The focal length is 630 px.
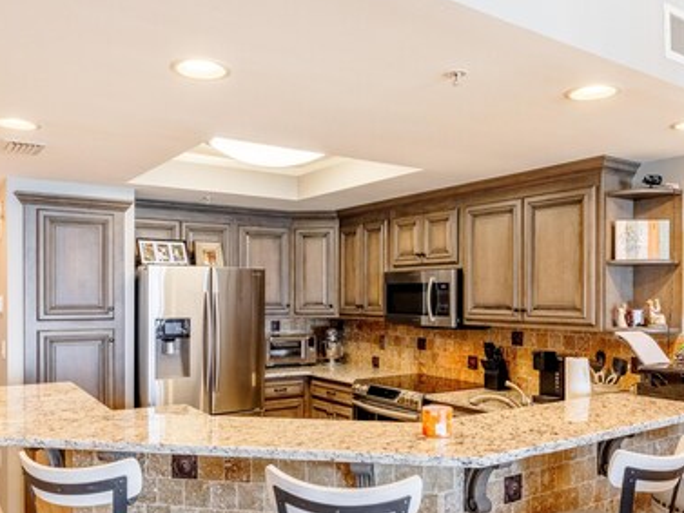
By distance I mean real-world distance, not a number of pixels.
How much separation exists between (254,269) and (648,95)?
3028mm

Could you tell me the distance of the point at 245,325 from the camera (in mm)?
4446

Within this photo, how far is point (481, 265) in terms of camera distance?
4.01 meters

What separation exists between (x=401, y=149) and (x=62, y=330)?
94.4 inches

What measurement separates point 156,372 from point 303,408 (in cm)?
135

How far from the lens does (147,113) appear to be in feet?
8.24

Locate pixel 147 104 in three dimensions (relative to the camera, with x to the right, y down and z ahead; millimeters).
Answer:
(-729, -567, 2396)

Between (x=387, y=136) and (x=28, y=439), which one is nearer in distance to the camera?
(x=28, y=439)

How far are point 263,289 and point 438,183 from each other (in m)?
1.47

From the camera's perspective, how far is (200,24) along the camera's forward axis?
169 cm

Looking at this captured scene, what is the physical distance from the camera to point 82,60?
196 cm

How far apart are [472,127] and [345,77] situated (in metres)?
0.82

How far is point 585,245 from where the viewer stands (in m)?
3.38

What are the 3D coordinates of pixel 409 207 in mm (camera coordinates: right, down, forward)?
(485, -347, 4577)

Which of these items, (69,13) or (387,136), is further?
(387,136)

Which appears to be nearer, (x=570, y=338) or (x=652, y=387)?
(x=652, y=387)

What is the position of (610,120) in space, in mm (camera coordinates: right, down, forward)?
(1097, -551, 2615)

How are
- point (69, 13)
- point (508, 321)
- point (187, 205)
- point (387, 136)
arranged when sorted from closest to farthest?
point (69, 13)
point (387, 136)
point (508, 321)
point (187, 205)

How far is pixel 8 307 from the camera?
3781mm

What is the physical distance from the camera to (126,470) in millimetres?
1747

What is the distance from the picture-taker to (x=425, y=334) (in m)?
4.91

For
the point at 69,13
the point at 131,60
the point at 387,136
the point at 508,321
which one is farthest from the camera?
the point at 508,321

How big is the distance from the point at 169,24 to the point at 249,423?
136 cm
